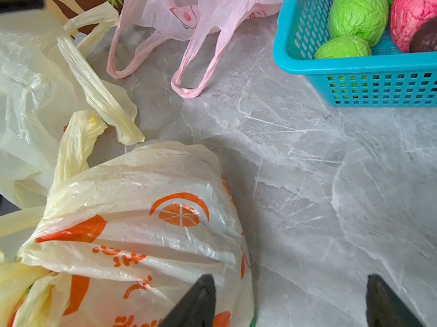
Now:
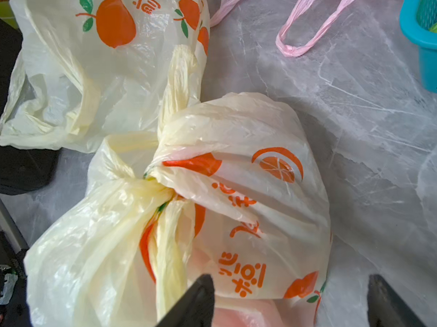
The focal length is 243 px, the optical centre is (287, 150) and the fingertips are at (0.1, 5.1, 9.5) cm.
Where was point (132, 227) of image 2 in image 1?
out of view
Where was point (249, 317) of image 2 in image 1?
out of view
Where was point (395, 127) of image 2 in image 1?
[309, 145]
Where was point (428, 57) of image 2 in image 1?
[311, 79]
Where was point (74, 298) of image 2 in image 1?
out of view
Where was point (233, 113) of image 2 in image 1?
[127, 170]
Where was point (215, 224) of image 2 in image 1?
[104, 289]
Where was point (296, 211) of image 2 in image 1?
[196, 255]
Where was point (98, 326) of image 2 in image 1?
out of view
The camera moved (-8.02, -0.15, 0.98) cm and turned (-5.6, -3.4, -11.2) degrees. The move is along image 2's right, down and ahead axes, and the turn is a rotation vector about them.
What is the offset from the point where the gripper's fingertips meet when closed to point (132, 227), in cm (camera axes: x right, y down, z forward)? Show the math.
In image 1: out of view, so can't triangulate
Depth by eye ~ 14.1 cm
Right of the camera ~ -9.0 cm
Down from the camera ~ 4.2 cm
Offset = (right, down, depth) - fingertips = (-9.0, 4.2, 14.1) - (0.1, 5.1, 9.5) = (-9.1, -0.9, 4.6) cm
Between the fingers? no
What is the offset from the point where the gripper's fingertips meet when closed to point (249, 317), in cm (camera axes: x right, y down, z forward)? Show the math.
In image 1: out of view, so can't triangulate
Depth by eye ~ 16.9 cm
Right of the camera ~ -2.6 cm
Down from the camera ~ 10.9 cm
Offset = (right, down, depth) - fingertips = (-2.6, 10.9, 16.9) - (0.1, 5.1, 9.5) = (-2.7, 5.8, 7.4) cm
Between the fingers? no
